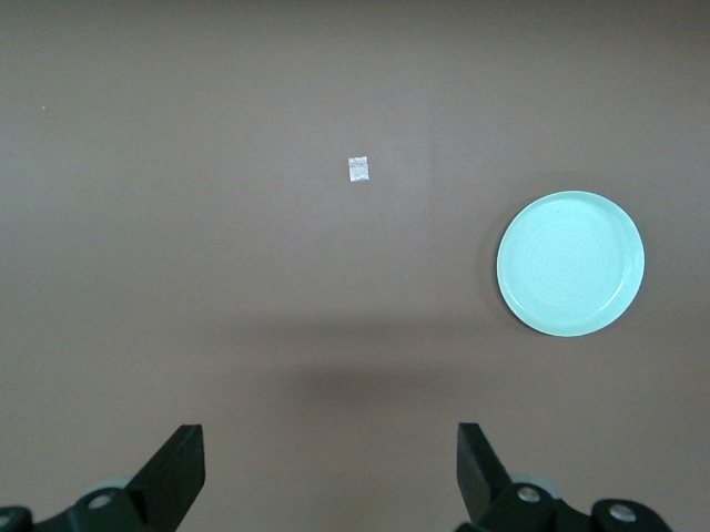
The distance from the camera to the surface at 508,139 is 53.7 centimetres.
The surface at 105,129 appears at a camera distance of 55.4 centimetres.
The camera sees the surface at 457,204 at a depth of 54.7 centimetres.
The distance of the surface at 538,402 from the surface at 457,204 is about 28.4 centimetres.
